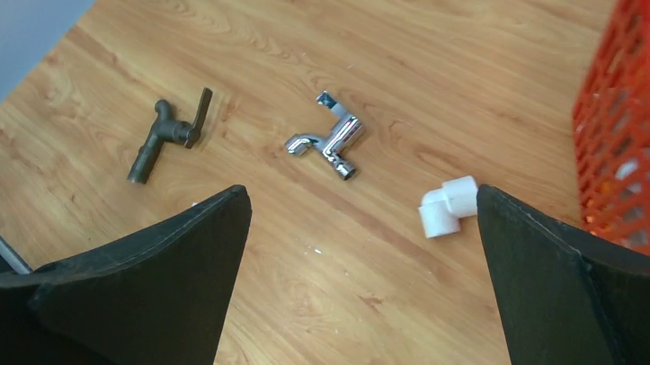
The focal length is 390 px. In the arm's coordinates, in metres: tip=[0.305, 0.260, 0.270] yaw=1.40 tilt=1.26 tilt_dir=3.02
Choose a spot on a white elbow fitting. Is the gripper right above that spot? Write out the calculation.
White elbow fitting: at (448, 203)
Where the gripper would land: (400, 258)
Gap right in the picture ≈ 0.049 m
Gap up in the picture ≈ 0.045 m
Picture right, in the arm's axes = (cos(yaw), sin(yaw)) = (cos(1.40), sin(1.40)) = (0.170, 0.985)
Picture up, in the arm's axes = (-sin(yaw), cos(yaw)) = (-0.985, 0.170)
Move = gap right · picture right + gap up · picture up = 0.049 · (0.170, 0.985) + 0.045 · (-0.985, 0.170) = (-0.036, 0.056) m
Goal = tip + move = (0.305, 0.260) + (-0.036, 0.056) = (0.269, 0.316) m
Length of the move = √((-0.036)² + 0.056²) = 0.067 m
Lined up (within 0.02 m)? 0.067 ≥ 0.02, so no
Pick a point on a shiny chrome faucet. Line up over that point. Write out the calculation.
Shiny chrome faucet: at (347, 130)
Where the gripper would land: (400, 258)
Gap right in the picture ≈ -0.051 m
Gap up in the picture ≈ 0.131 m
Picture right, in the arm's axes = (cos(yaw), sin(yaw)) = (cos(1.40), sin(1.40)) = (0.170, 0.985)
Picture up, in the arm's axes = (-sin(yaw), cos(yaw)) = (-0.985, 0.170)
Move = gap right · picture right + gap up · picture up = -0.051 · (0.170, 0.985) + 0.131 · (-0.985, 0.170) = (-0.138, -0.028) m
Goal = tip + move = (0.305, 0.260) + (-0.138, -0.028) = (0.167, 0.232) m
Length of the move = √((-0.138)² + (-0.028)²) = 0.141 m
Lined up before moving (within 0.02 m)? 0.141 ≥ 0.02, so no
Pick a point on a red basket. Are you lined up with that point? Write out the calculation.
Red basket: at (646, 172)
Where the gripper would land: (400, 258)
Gap right in the picture ≈ 0.153 m
Gap up in the picture ≈ 0.027 m
Picture right, in the arm's axes = (cos(yaw), sin(yaw)) = (cos(1.40), sin(1.40)) = (0.170, 0.985)
Picture up, in the arm's axes = (-sin(yaw), cos(yaw)) = (-0.985, 0.170)
Move = gap right · picture right + gap up · picture up = 0.153 · (0.170, 0.985) + 0.027 · (-0.985, 0.170) = (-0.001, 0.155) m
Goal = tip + move = (0.305, 0.260) + (-0.001, 0.155) = (0.304, 0.415) m
Length of the move = √((-0.001)² + 0.155²) = 0.155 m
Lined up (within 0.02 m)? 0.155 ≥ 0.02, so no
